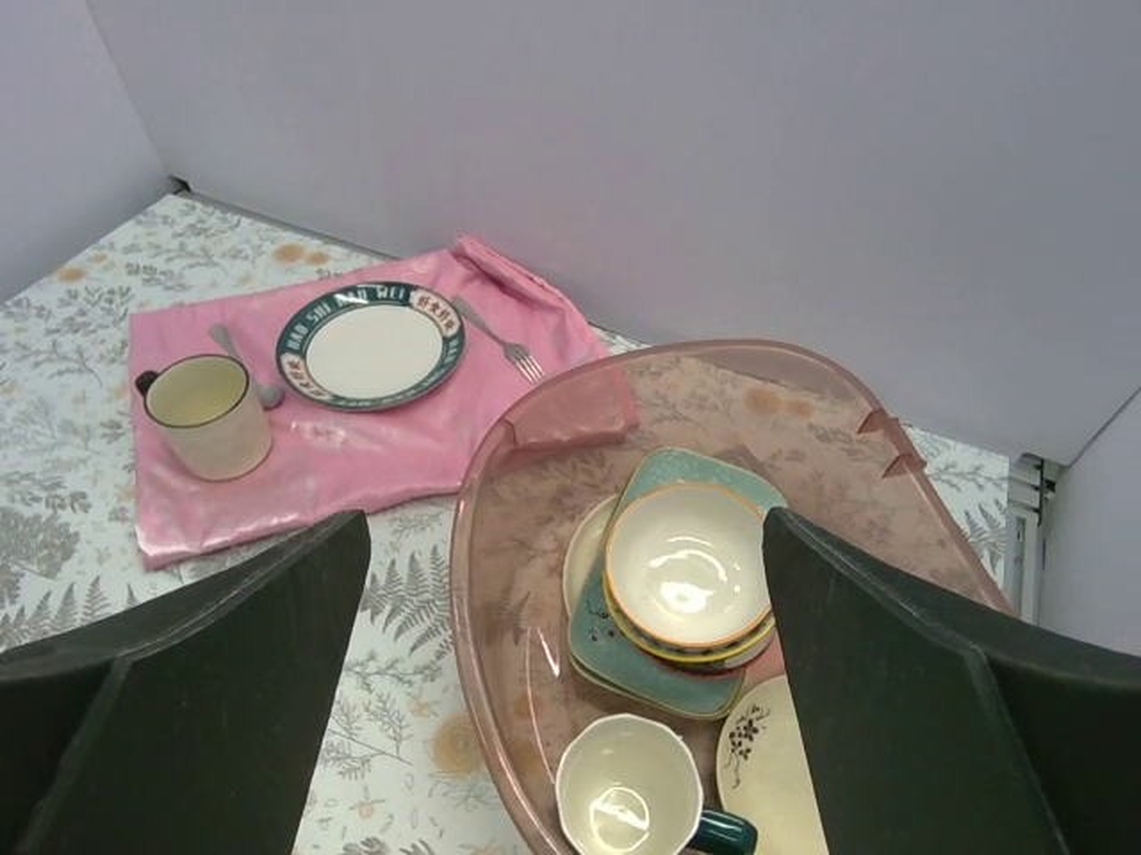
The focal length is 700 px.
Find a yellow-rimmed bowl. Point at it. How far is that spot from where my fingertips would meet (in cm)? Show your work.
Where the fingertips would meet: pixel (564, 525), depth ≈ 14.9 cm
Yellow-rimmed bowl: pixel (683, 547), depth ≈ 46.8 cm
Forward = object depth − fingertip depth = 46.8 − 14.9 = 31.9 cm
Right of the fingertips ≈ 7.6 cm
Down from the fingertips ≈ 5.6 cm
Total distance = √(forward² + right² + down²) = √(31.9² + 7.6² + 5.6²) = 33.3 cm
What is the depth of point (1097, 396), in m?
0.636
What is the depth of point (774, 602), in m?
0.141
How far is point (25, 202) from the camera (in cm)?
83.4
